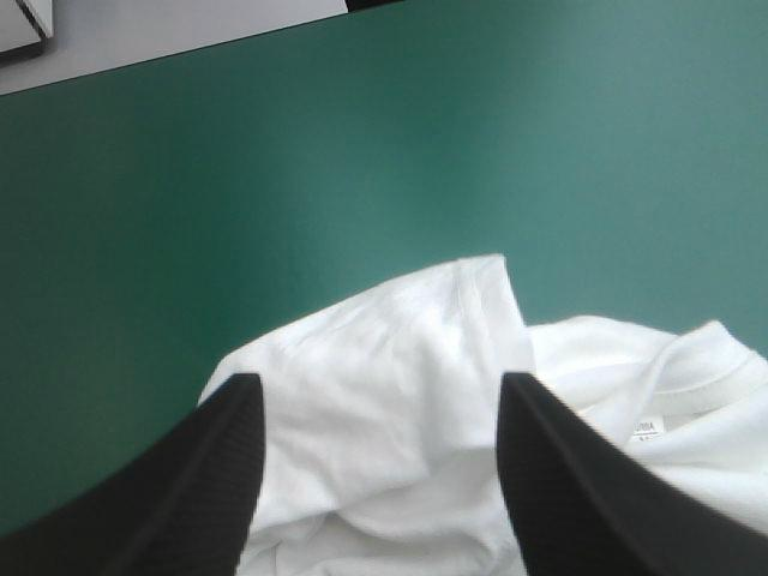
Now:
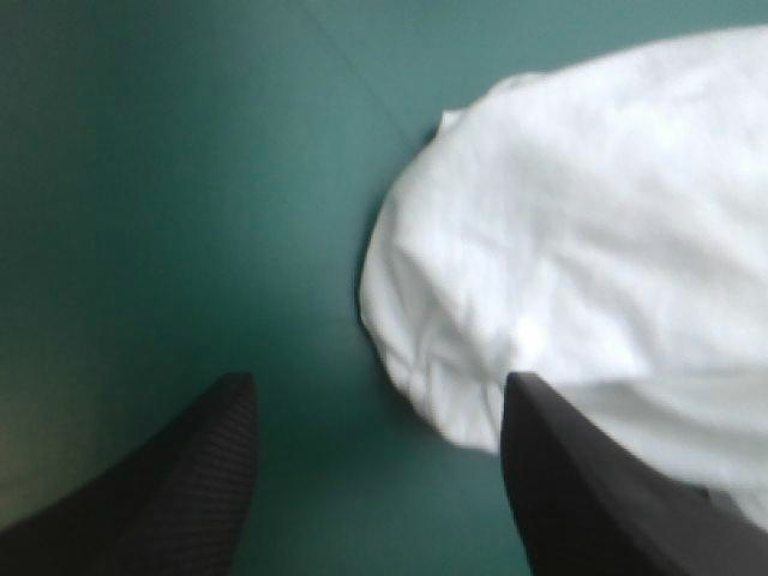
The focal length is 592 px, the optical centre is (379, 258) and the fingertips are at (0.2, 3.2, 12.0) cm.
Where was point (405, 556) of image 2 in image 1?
out of view
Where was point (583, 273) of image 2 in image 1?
[288, 447]
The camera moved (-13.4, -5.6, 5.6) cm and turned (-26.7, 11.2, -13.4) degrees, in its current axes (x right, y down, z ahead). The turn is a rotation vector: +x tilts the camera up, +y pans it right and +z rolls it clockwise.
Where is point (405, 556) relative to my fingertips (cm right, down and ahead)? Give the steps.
Same point in image 1: out of view, so can't triangulate
Estimated depth ≈ 16.8 cm
Right of the camera = (x − centre x) × depth / focal length = (405 − 379) × 16.8 / 592 = 0.7 cm
Down from the camera = (y − centre y) × depth / focal length = (556 − 258) × 16.8 / 592 = 8.5 cm
Offset = (right, down, depth) − fingertips = (0.7, 8.5, 16.8) − (0.2, 3.2, 12.0) = (0.5, 5.3, 4.8) cm
Between the fingers? no
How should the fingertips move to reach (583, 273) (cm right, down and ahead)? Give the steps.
Same point in image 1: (288, 447)
Lens distortion: small
With the camera's turn undone = (288, 447) rotated by (26.7, -11.2, 13.4) degrees = (157, 127)
Disparity in x = 157 − 583 = -426 px
Pixels from centre = 157 − 379 = -222 px
Depth = (focal length × move right − pixels from centre × move ahead) / disparity = (592 × (-13.4) − (-222) × 5.6) / (-426) = (-7932.8 − (-1243.2)) / (-426) = -6689.6 / (-426) = 15.7 cm
Right of the camera = (x − centre x) × depth / focal length = (583 − 379) × 15.7 / 592 = 5.4 cm
Down from the camera = (y − centre y) × depth / focal length = (273 − 258) × 15.7 / 592 = 0.4 cm
Offset = (right, down, depth) − fingertips = (5.4, 0.4, 15.7) − (0.2, 3.2, 12.0) = (5.2, -2.8, 3.7) cm
Between the fingers? no
